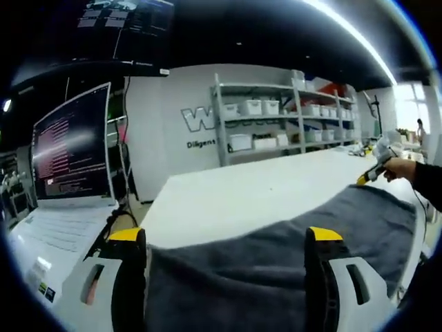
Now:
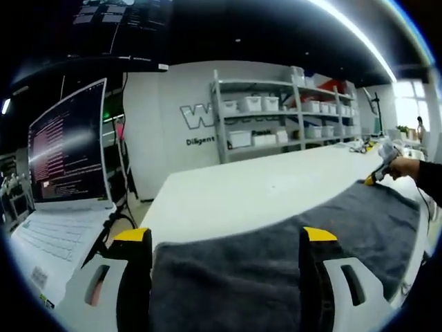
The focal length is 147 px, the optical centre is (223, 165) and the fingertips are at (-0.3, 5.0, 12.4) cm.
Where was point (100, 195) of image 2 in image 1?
[104, 193]
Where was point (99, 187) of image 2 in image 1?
[103, 185]
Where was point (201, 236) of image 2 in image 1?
[199, 239]
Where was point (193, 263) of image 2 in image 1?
[189, 265]
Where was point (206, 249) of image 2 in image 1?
[203, 251]
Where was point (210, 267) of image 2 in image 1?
[207, 268]
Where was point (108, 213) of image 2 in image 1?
[110, 209]
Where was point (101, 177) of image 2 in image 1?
[105, 175]
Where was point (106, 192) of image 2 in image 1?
[109, 190]
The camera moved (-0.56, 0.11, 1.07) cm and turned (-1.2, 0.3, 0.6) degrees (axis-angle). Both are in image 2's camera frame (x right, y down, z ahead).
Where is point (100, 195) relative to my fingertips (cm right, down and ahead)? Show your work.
Match in image 1: (104, 193)
Lens distortion: too large to triangulate
Depth by eye ≈ 18.1 cm
Right of the camera ≈ -21.0 cm
Down from the camera ≈ 5.1 cm
Offset = (right, down, depth) - fingertips = (-21.0, 5.1, 18.1) - (-0.3, 5.0, 12.4) = (-20.7, 0.1, 5.7) cm
Between the fingers? no
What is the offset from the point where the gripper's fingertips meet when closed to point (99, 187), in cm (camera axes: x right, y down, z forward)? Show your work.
Match in image 1: (103, 185)
Lens distortion: too large to triangulate
Depth by eye ≈ 18.0 cm
Right of the camera ≈ -21.1 cm
Down from the camera ≈ 3.7 cm
Offset = (right, down, depth) - fingertips = (-21.1, 3.7, 18.0) - (-0.3, 5.0, 12.4) = (-20.8, -1.3, 5.6) cm
Between the fingers? no
